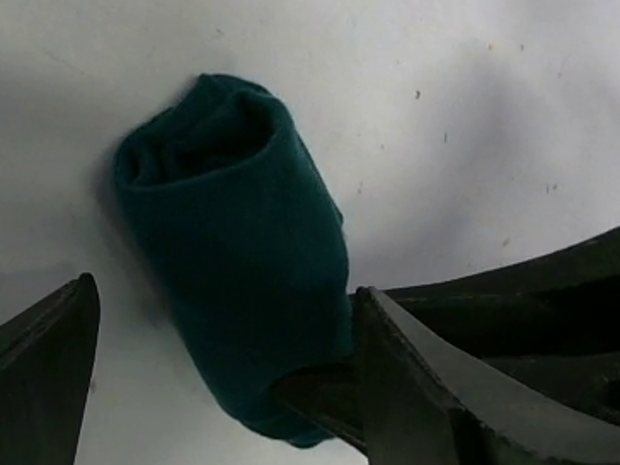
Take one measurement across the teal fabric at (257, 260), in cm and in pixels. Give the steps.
Real size ≈ 5.1 cm
Edges: (170, 304), (342, 218)
Size in the image = √((342 − 170)² + (304 − 218)²) = 192 px
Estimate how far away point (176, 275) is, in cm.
16.6
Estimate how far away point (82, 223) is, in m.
0.163
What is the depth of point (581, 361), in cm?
14.8
